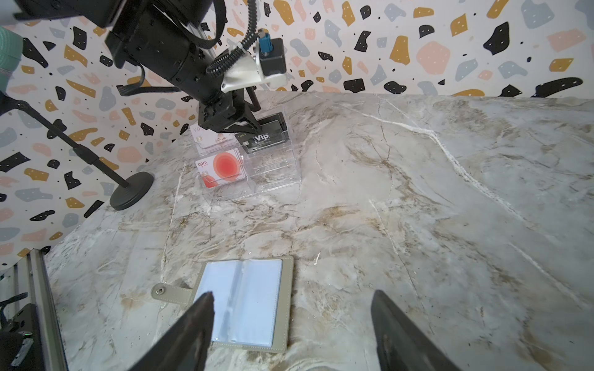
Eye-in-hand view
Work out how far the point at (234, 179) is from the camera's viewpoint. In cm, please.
41.2 centimetres.
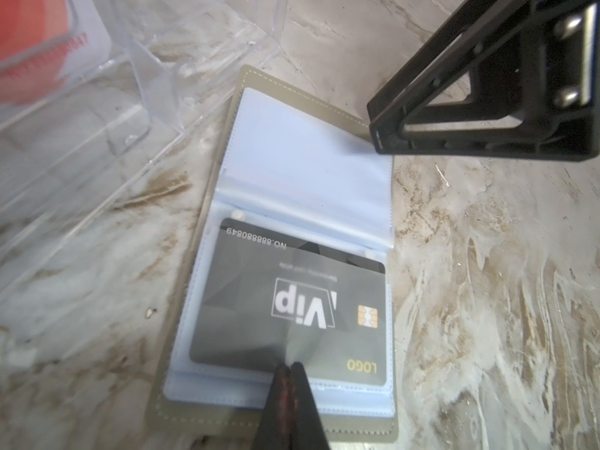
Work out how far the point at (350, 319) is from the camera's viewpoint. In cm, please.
10.8 centimetres.
